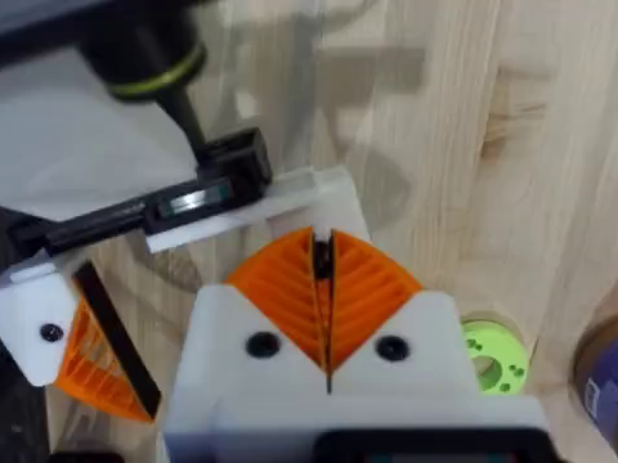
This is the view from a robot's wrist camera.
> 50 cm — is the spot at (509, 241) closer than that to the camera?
yes
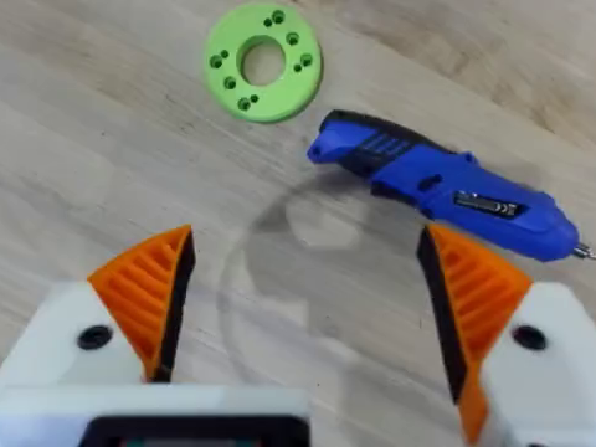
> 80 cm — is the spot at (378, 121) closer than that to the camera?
yes
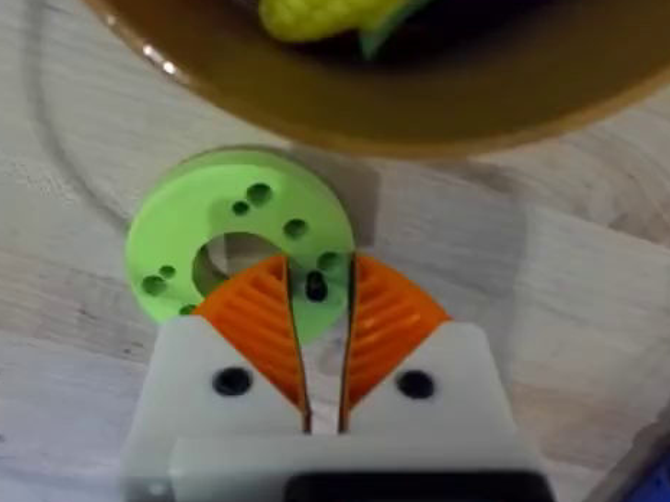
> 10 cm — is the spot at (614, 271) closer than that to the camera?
no
